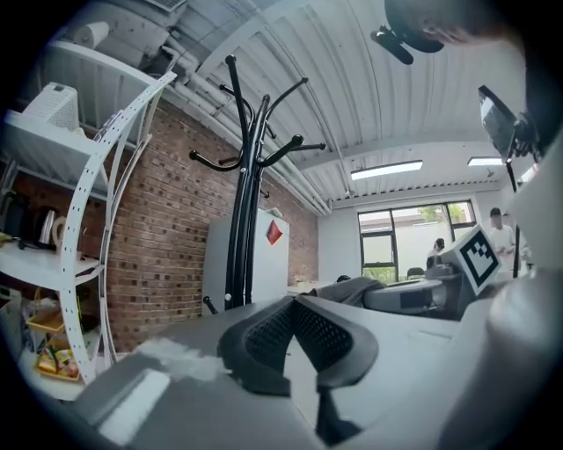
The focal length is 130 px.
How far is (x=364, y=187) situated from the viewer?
270.4 cm

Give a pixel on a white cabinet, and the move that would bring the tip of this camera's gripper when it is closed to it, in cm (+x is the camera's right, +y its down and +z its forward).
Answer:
(265, 256), offset (-13.5, 14.4, 78.5)

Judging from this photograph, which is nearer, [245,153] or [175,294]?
[245,153]

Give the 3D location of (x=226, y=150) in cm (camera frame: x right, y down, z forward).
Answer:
(-67.7, -91.6, 136.3)

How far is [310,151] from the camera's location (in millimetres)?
1916

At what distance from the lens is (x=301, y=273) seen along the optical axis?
8.364 feet

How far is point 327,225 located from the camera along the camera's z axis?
3553mm

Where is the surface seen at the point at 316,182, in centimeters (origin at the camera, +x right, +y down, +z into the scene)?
(70.5, -98.4, 272.3)

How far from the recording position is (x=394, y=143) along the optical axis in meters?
1.321

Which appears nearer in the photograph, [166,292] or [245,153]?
[245,153]

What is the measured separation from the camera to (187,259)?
3.122ft

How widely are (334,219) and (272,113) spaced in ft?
9.525

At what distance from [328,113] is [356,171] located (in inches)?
36.91

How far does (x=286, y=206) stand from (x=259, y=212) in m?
1.485

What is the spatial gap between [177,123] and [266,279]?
163.6 centimetres

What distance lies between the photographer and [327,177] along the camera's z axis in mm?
2542

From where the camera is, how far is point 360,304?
0.509 ft

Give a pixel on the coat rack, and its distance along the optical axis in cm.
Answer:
(247, 177), 25.3 cm

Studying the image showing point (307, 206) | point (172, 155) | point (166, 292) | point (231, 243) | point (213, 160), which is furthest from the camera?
point (307, 206)
